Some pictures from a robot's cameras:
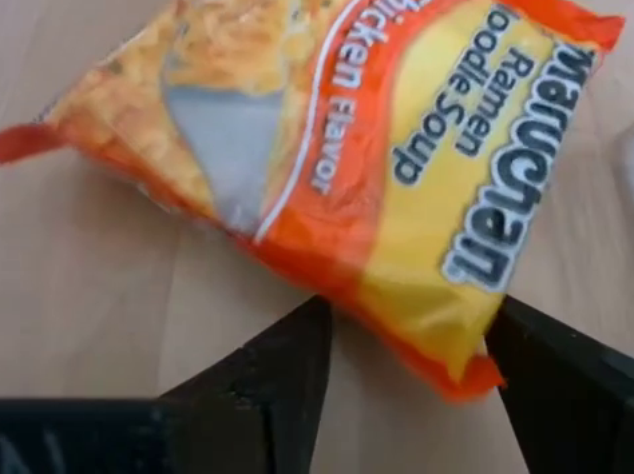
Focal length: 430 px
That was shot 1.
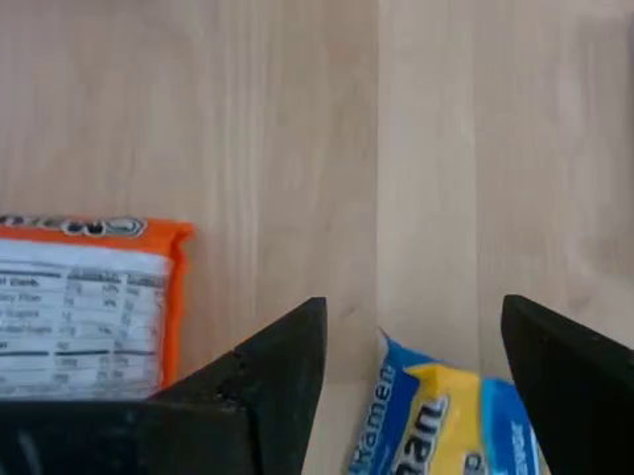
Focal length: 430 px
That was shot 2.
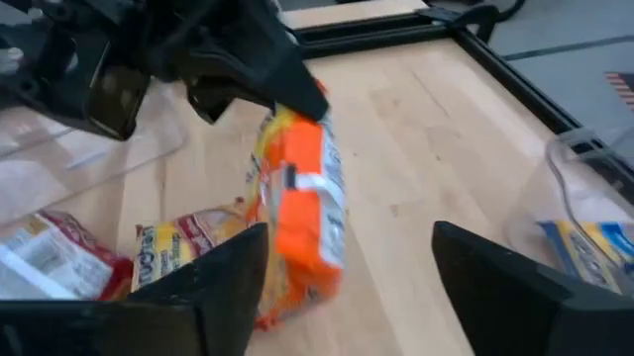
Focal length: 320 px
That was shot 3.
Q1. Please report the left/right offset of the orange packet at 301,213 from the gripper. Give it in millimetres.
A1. Left 18 mm

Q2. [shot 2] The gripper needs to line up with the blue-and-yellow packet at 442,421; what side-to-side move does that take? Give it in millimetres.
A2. Right 13 mm

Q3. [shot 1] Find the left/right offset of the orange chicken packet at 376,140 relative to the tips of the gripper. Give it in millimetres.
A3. Left 8 mm

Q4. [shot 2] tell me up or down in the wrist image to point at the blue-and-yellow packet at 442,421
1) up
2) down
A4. 2

